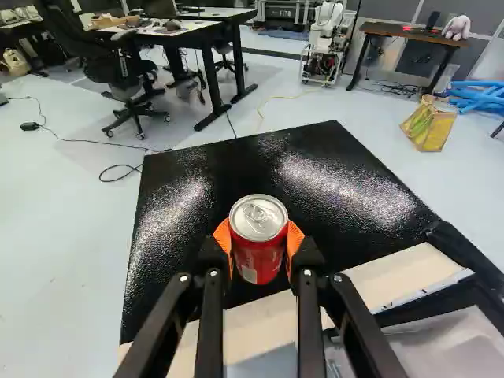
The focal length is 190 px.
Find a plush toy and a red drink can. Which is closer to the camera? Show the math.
Plush toy: at (457, 27), depth ~ 175.4 cm
Red drink can: at (259, 237), depth ~ 15.7 cm
Depths: 15.7 < 175.4
Answer: red drink can
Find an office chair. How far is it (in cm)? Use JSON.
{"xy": [122, 71], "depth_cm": 140.1}
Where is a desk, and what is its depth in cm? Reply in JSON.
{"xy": [195, 28], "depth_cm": 140.1}
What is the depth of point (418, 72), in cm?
238.9
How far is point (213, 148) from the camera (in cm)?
41.8
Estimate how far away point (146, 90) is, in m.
2.33
